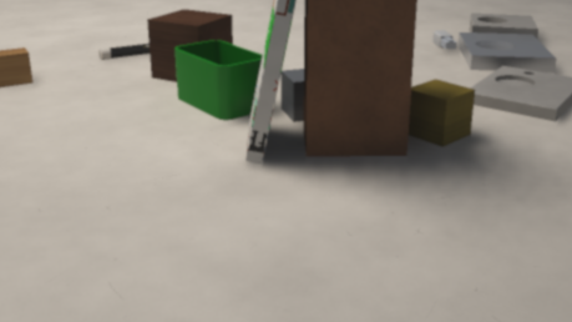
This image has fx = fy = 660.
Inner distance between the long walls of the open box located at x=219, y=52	38 mm
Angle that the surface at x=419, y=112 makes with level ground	90°
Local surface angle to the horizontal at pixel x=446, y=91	0°
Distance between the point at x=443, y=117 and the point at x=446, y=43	247 mm
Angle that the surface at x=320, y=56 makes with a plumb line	0°
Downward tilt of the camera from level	24°
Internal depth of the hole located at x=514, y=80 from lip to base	4 mm
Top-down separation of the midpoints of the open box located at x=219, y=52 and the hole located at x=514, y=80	237 mm
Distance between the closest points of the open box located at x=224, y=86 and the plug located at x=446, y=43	237 mm
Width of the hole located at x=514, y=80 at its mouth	32 mm
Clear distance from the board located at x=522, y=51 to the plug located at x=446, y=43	5 mm
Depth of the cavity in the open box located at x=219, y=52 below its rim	38 mm
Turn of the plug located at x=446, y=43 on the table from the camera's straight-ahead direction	5°
